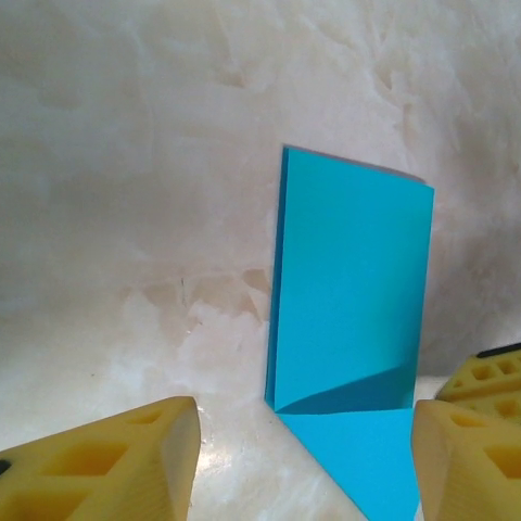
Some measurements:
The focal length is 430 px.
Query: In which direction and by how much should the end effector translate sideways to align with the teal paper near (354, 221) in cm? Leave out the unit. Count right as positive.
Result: 2.1
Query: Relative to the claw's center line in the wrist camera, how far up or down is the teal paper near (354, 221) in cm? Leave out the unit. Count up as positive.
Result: 0.6
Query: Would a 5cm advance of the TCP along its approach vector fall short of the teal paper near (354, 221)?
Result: Yes.
